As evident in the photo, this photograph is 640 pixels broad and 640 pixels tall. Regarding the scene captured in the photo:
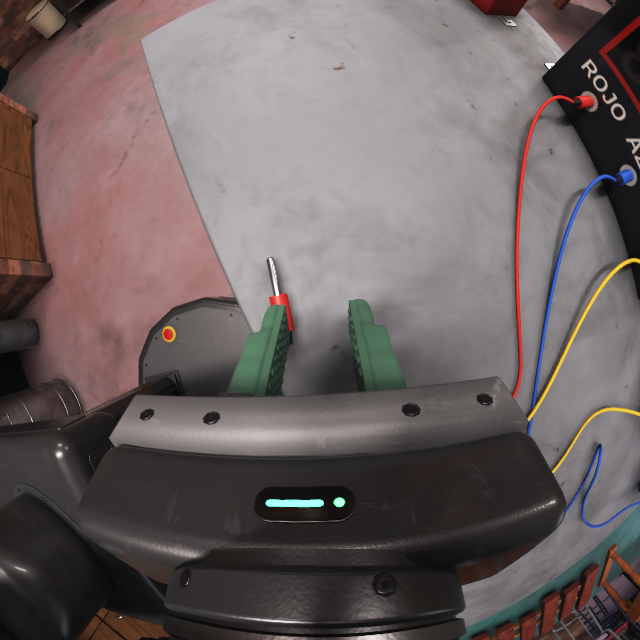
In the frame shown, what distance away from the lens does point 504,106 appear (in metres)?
0.211

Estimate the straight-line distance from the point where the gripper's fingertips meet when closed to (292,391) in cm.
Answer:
9.5

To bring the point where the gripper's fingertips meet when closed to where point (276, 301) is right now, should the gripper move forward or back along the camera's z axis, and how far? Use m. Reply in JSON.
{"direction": "forward", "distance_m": 0.053}

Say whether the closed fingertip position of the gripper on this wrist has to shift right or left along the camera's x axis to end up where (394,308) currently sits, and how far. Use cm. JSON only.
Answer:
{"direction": "right", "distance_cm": 5.9}

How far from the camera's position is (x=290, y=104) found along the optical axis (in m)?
0.218

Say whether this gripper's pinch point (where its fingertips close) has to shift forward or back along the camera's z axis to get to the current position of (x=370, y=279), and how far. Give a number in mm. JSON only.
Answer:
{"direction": "forward", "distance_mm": 64}

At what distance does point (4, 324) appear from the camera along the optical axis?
86.2 cm

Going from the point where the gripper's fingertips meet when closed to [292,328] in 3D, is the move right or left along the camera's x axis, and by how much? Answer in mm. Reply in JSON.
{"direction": "left", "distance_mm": 19}

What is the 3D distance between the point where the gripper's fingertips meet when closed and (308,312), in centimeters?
6.7

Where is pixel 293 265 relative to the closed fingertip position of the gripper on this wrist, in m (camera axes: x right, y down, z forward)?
(-0.020, -0.041, 0.065)

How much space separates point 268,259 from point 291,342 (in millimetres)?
65

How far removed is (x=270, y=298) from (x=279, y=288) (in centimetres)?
1.0

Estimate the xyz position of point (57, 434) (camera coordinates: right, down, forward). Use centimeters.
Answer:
(-21.9, 9.5, 16.8)

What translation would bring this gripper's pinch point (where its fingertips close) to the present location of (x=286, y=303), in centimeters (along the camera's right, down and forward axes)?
(-2.4, -1.1, 5.5)

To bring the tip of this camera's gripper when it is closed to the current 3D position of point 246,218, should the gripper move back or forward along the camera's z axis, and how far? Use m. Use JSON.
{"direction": "forward", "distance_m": 0.063}

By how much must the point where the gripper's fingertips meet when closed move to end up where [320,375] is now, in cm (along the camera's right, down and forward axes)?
(0.1, 4.5, 7.0)

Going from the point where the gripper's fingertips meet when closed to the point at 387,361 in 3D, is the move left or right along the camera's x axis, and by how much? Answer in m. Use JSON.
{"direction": "right", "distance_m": 0.026}

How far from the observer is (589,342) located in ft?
0.740

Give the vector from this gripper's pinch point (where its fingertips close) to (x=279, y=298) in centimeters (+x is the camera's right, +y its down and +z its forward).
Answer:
(-2.9, -1.5, 5.3)
